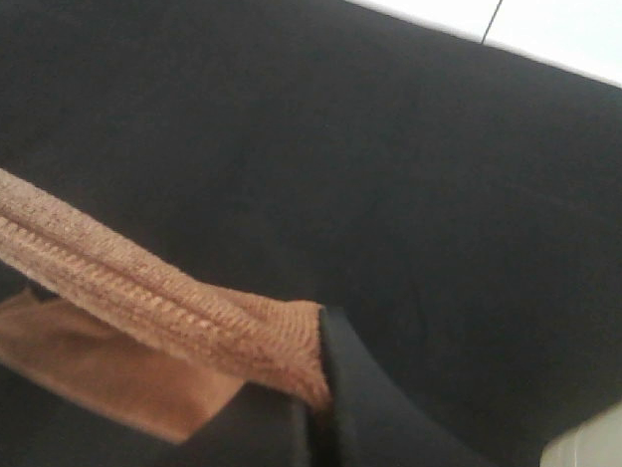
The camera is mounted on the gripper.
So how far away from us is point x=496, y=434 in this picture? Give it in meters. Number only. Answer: 0.449
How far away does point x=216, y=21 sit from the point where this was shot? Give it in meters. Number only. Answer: 0.695
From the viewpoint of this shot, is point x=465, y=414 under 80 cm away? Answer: yes
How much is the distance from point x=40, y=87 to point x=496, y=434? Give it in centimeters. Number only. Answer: 62.0
